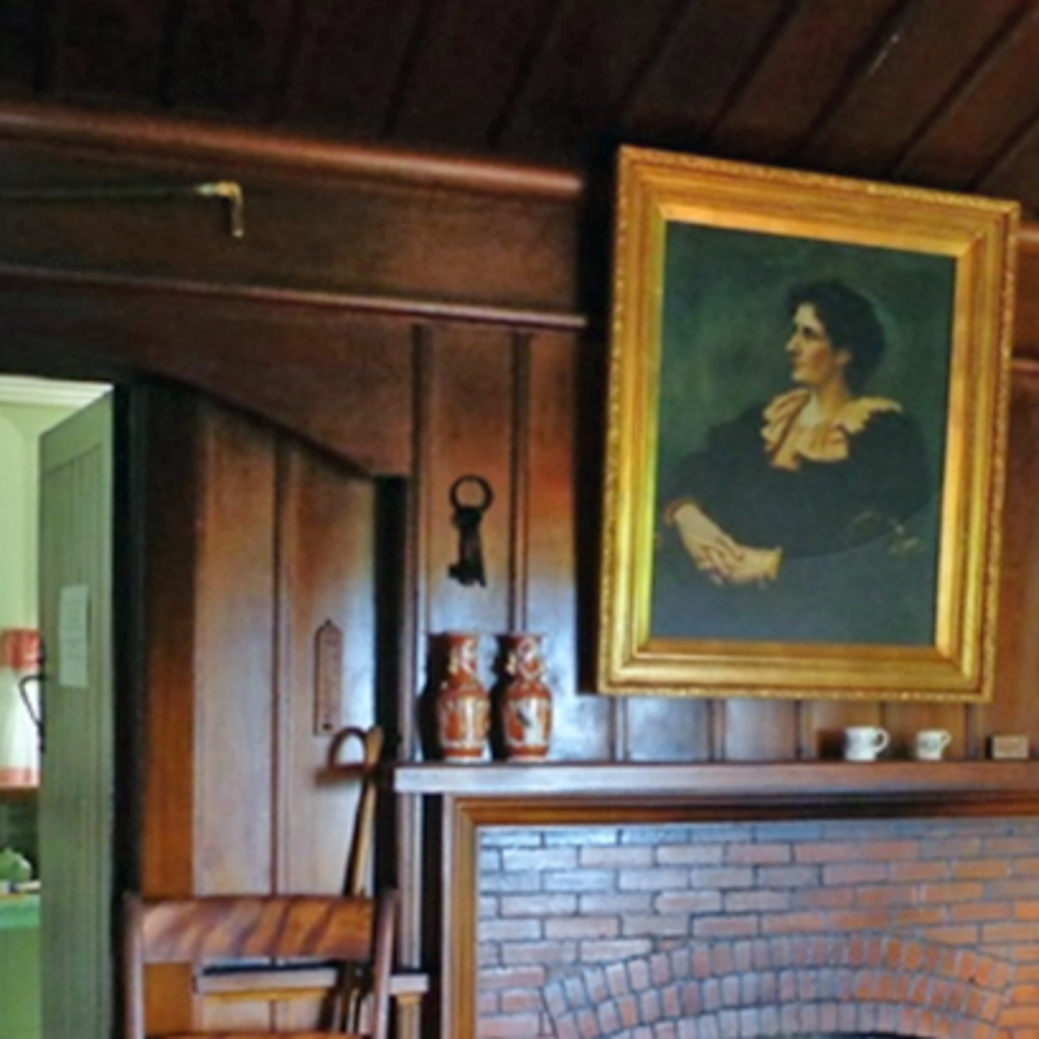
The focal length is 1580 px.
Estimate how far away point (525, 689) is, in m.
3.201
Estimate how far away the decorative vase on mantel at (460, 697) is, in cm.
315.4
